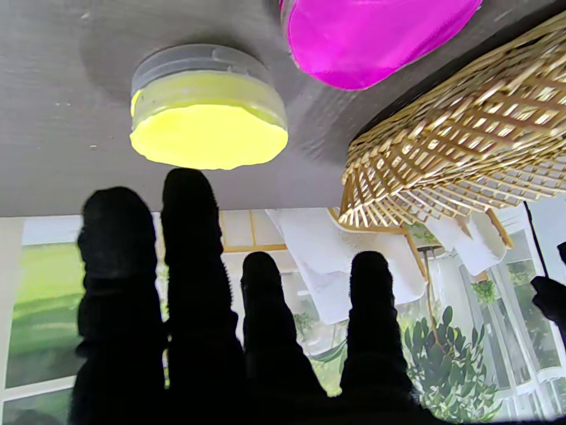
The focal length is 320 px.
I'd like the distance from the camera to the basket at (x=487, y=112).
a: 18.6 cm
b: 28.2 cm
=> a: 18.6 cm
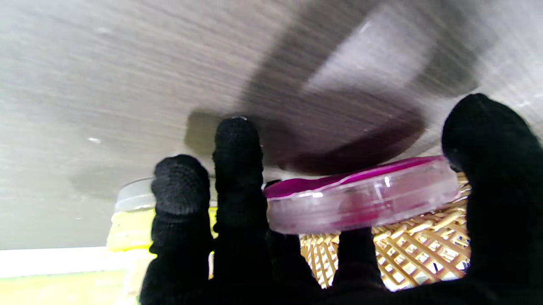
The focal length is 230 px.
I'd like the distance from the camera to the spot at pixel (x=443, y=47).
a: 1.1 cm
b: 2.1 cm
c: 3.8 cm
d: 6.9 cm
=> d: 6.9 cm
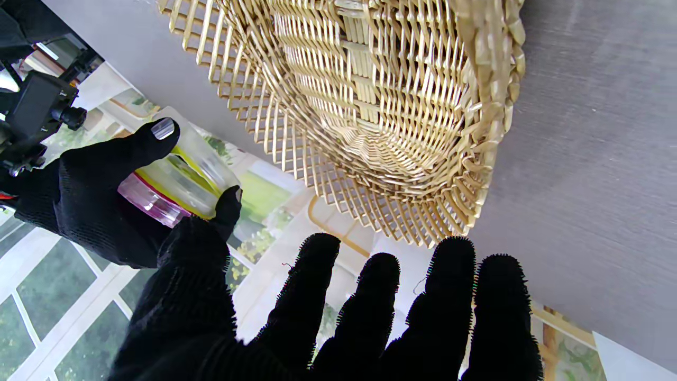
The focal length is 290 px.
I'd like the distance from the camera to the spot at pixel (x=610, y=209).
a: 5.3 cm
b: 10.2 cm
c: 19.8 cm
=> c: 19.8 cm
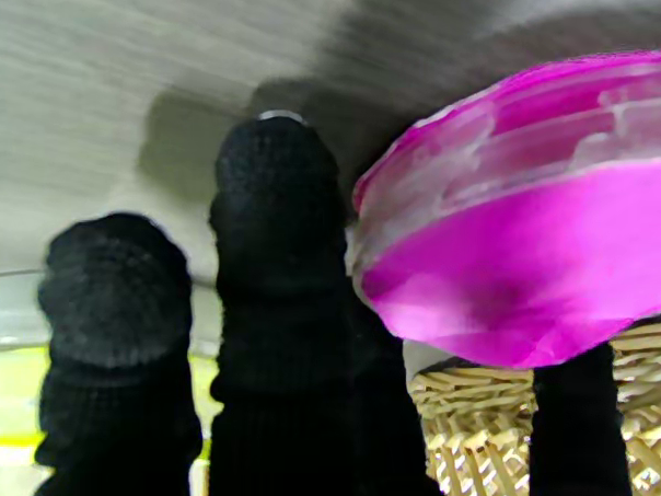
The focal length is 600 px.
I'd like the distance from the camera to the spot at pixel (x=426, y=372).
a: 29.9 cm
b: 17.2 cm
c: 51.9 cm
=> a: 29.9 cm
